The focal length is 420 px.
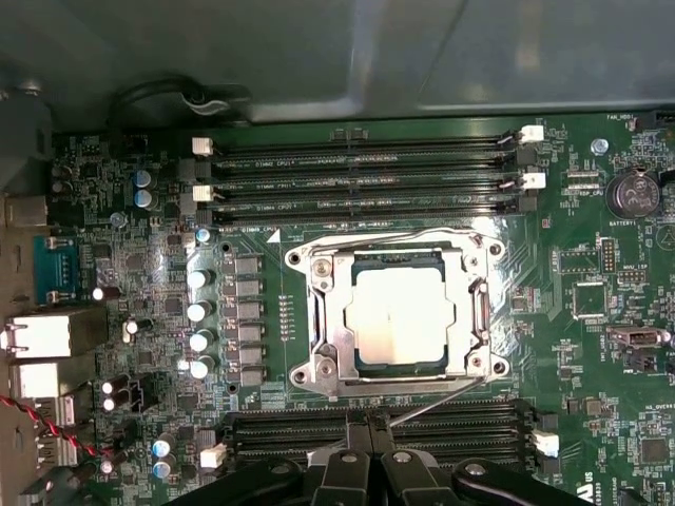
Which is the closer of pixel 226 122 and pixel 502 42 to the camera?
pixel 502 42

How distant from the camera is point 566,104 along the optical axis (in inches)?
7.43

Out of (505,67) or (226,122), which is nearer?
(505,67)

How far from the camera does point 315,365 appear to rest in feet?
0.629

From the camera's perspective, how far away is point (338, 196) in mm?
193

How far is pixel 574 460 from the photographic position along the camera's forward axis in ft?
0.650

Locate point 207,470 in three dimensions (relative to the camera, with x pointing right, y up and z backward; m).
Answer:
(-0.056, -0.092, -0.181)

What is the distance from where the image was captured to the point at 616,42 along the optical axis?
0.134 metres

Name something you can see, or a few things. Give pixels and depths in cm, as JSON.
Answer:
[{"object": "cpu cover", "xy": [392, 312], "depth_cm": 18.8}]

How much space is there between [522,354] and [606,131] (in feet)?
0.373

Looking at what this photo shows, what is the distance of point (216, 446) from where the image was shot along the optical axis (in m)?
0.181

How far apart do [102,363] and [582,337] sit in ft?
0.748

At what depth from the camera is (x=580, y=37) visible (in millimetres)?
129

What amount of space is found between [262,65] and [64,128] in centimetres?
10.5

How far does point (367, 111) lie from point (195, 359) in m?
0.140

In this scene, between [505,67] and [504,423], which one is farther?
[504,423]

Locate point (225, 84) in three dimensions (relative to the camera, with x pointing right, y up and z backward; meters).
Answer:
(-0.043, 0.068, -0.162)

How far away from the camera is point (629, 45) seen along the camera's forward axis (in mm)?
136
